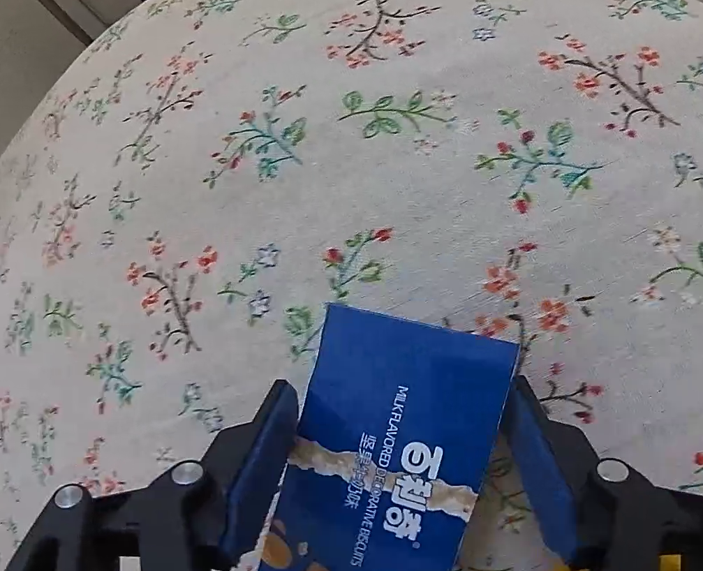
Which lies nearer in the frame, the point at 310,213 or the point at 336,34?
the point at 310,213

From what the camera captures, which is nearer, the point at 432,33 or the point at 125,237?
the point at 432,33

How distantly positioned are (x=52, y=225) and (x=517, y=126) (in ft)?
0.859

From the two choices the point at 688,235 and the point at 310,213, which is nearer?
the point at 688,235

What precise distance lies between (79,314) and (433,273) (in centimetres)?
18.0

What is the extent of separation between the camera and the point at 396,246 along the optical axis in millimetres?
142

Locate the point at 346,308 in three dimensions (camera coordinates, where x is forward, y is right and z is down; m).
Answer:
(0.120, -0.001, 0.007)

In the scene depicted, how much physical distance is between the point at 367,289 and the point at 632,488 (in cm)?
9.9

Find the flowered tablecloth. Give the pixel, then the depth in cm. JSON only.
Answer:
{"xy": [409, 135], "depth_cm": 15.2}

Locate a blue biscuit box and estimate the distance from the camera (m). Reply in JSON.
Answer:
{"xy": [402, 449], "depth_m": 0.105}

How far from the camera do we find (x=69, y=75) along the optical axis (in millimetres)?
270

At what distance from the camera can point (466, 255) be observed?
0.435 ft

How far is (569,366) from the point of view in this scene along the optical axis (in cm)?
11.2

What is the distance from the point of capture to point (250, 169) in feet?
0.565

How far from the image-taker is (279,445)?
0.100m

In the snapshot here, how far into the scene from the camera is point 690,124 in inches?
4.45

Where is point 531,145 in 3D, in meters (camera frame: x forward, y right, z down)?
(0.135, 0.062, -0.049)

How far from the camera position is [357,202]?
0.496ft

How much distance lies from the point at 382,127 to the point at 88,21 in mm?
945
